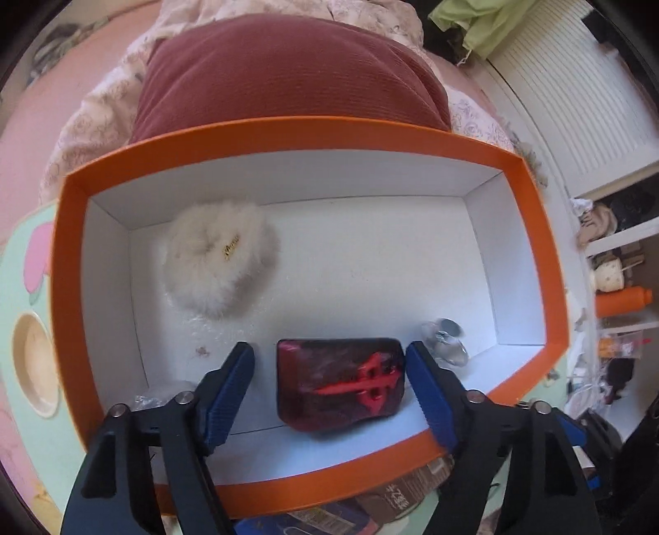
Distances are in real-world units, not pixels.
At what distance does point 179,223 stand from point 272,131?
6.0cm

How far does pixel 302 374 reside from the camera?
3.95 inches

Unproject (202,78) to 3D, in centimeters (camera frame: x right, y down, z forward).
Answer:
(-9.5, -15.0, 13.1)

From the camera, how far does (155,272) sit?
0.380 ft

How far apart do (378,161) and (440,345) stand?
106mm

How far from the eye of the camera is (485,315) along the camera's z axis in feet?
0.53

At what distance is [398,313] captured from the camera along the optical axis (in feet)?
0.48

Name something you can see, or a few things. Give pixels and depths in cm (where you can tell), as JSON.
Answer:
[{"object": "shelves", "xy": [626, 237]}, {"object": "box", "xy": [288, 139], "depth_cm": 9.3}]

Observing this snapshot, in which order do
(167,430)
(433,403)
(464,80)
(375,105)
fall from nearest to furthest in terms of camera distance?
(167,430) < (433,403) < (375,105) < (464,80)

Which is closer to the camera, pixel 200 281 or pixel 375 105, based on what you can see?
pixel 200 281

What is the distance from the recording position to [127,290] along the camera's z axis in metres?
0.11

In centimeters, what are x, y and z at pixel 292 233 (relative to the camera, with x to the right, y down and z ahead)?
(-2.0, -2.4, 13.8)

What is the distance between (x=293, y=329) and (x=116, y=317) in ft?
0.31

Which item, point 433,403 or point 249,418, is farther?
point 249,418

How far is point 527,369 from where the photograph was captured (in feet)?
0.36

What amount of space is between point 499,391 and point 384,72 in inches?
9.70

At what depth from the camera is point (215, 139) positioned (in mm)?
81

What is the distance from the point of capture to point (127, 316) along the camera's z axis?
0.10 meters
